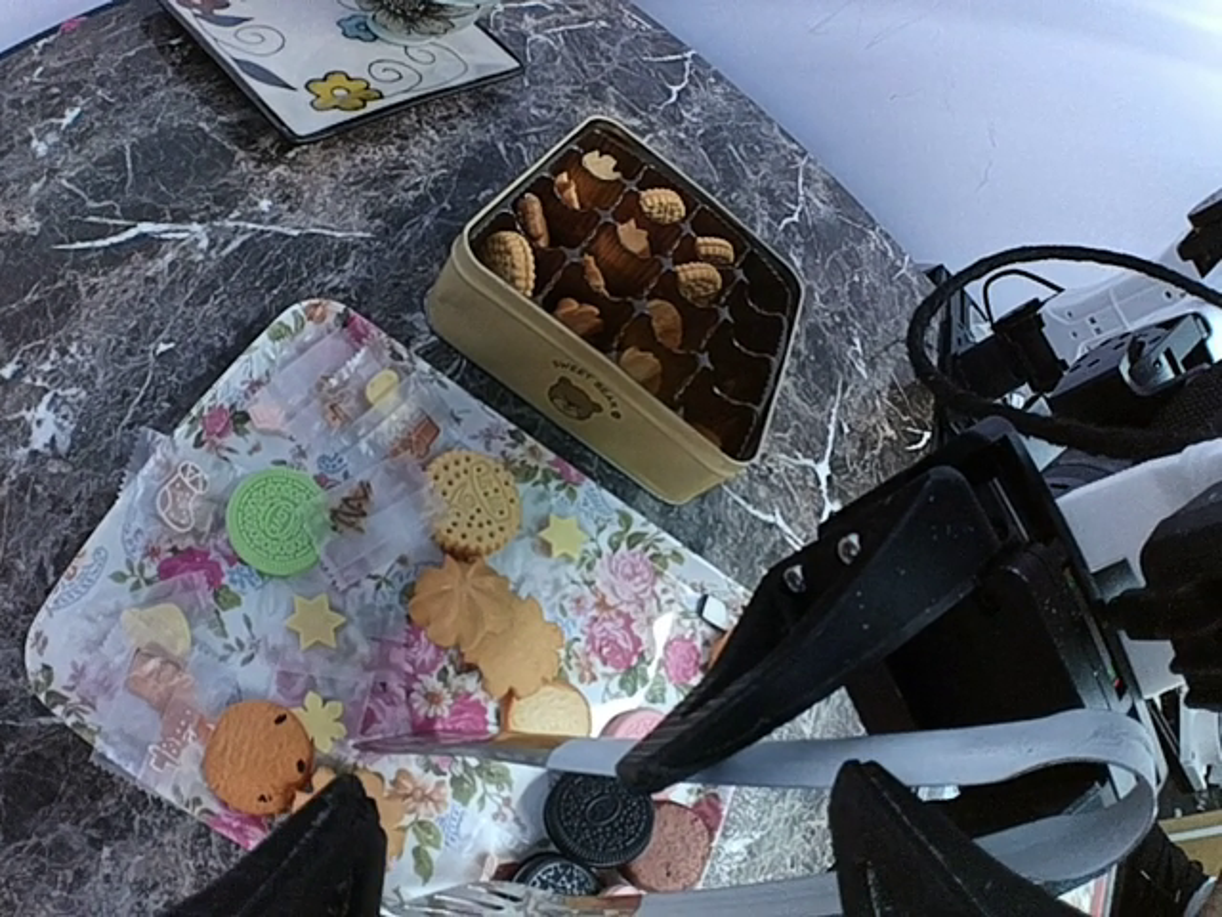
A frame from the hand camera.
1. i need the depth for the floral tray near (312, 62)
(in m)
0.337 m.
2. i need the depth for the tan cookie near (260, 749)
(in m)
0.201 m.
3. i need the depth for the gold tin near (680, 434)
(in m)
0.309 m.
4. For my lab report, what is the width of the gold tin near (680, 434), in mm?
181 mm.
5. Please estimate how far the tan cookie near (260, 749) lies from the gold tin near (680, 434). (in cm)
22.7 cm.
